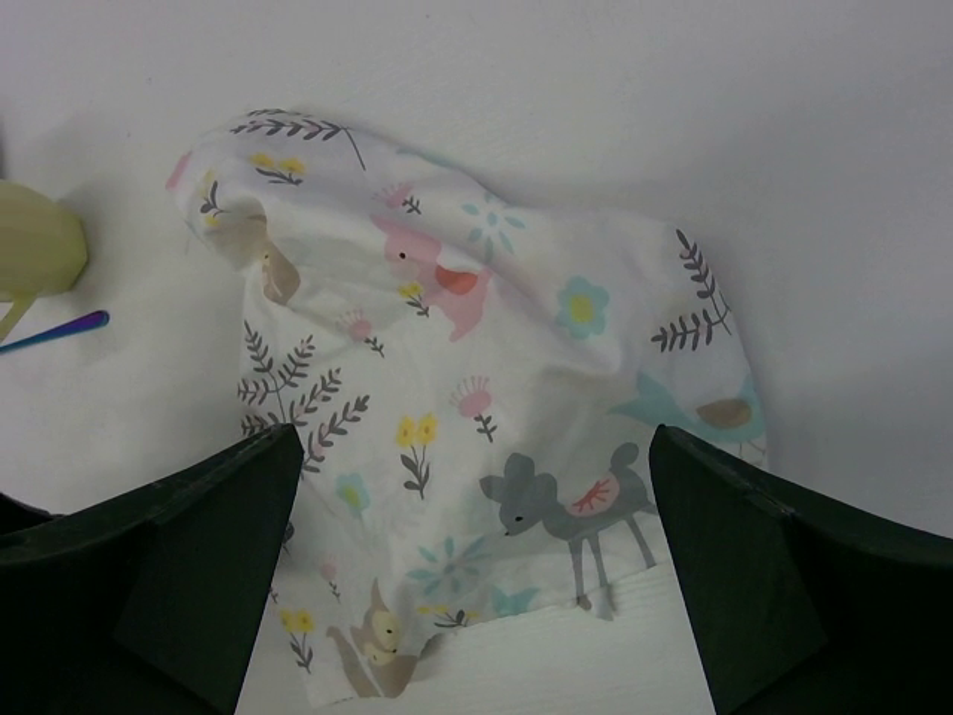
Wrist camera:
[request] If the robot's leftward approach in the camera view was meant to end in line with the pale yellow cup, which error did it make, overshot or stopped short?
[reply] stopped short
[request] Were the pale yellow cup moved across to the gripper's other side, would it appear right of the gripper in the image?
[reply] yes
